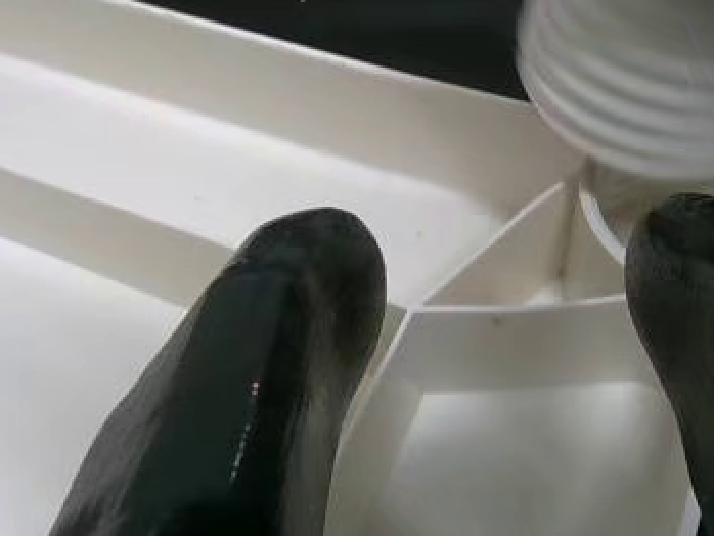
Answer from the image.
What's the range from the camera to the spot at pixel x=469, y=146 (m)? It's about 0.206 meters away.
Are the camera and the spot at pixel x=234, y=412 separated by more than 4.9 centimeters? Yes.
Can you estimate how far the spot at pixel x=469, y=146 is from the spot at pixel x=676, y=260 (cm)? Just about 12.4 centimeters.
